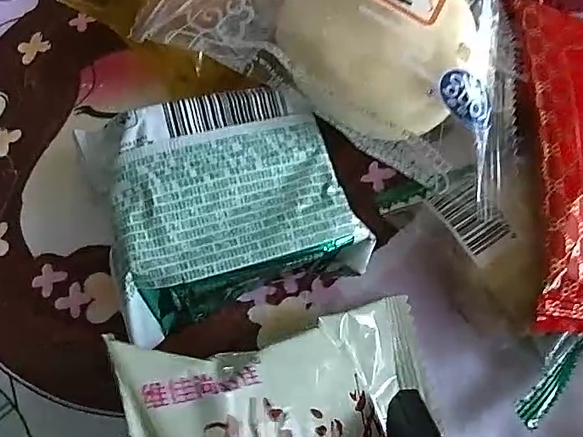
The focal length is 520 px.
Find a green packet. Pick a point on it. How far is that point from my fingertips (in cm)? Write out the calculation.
Where the fingertips would meet: at (279, 405), depth ≈ 13.1 cm
Green packet: at (224, 186), depth ≈ 12.5 cm
Ahead = object depth - fingertip depth = 12.5 - 13.1 = -0.6 cm
Right of the fingertips ≈ -1.4 cm
Down from the fingertips ≈ -5.5 cm
Total distance = √(ahead² + right² + down²) = √((-0.6)² + (-1.4)² + (-5.5)²) = 5.7 cm
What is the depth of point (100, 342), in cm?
13.3
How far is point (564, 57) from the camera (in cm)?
13.8
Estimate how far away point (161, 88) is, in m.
0.162
